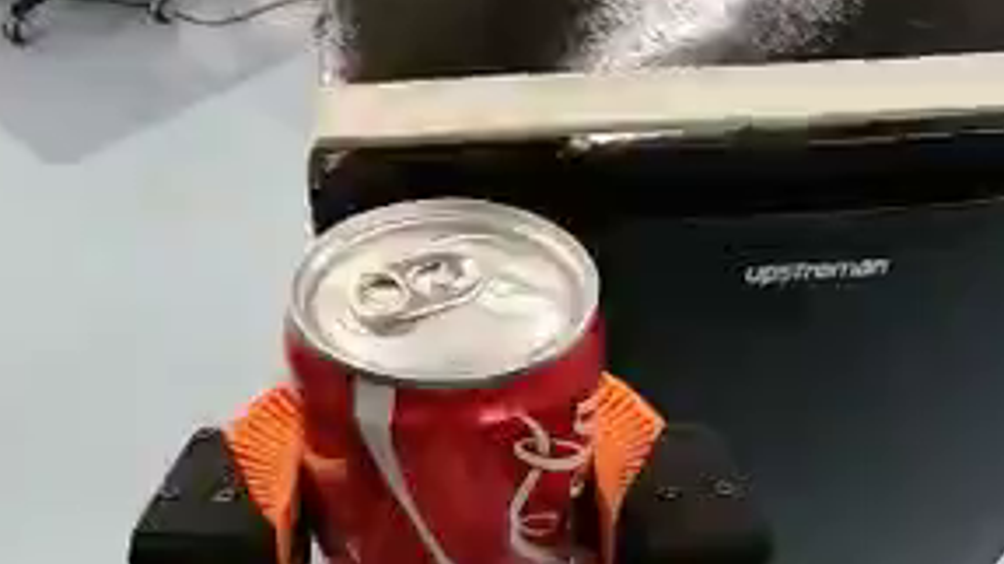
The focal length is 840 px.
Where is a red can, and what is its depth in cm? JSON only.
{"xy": [442, 334], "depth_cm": 13.7}
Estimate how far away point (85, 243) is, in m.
1.58
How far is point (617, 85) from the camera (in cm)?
41.3
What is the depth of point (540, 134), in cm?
38.3
